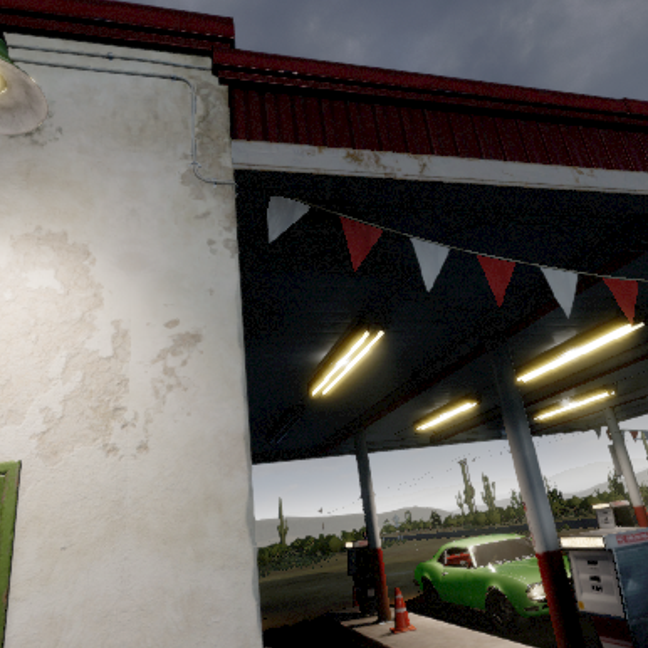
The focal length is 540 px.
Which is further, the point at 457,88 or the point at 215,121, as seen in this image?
the point at 457,88

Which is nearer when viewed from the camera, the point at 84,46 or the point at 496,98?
the point at 84,46

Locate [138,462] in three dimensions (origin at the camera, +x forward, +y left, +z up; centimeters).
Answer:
(228, 76, -57)

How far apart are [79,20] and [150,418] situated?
7.35 feet

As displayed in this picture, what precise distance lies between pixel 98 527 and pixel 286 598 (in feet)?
67.4

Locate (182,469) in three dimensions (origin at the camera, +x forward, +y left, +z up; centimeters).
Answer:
(231, 59, -60)

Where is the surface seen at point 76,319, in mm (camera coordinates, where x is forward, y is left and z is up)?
(2427, 1093, 26)

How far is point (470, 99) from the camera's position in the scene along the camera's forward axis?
11.5 feet

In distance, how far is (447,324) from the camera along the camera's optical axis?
6.82 m

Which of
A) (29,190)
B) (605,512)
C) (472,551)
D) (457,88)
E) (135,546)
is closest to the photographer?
(135,546)

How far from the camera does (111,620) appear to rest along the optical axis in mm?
2068

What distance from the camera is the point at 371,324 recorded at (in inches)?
238

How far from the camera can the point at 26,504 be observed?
2.13m

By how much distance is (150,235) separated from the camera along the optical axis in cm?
266

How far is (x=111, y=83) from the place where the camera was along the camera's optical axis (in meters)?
2.93

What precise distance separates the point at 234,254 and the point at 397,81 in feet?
5.38

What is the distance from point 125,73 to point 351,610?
1338 cm

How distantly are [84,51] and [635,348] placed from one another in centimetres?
933

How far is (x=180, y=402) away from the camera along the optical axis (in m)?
2.41

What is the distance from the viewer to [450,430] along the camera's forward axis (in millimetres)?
15580

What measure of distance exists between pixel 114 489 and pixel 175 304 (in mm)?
838

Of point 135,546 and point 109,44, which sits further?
point 109,44

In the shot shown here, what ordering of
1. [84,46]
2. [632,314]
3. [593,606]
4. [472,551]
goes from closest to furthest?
[84,46] → [632,314] → [593,606] → [472,551]
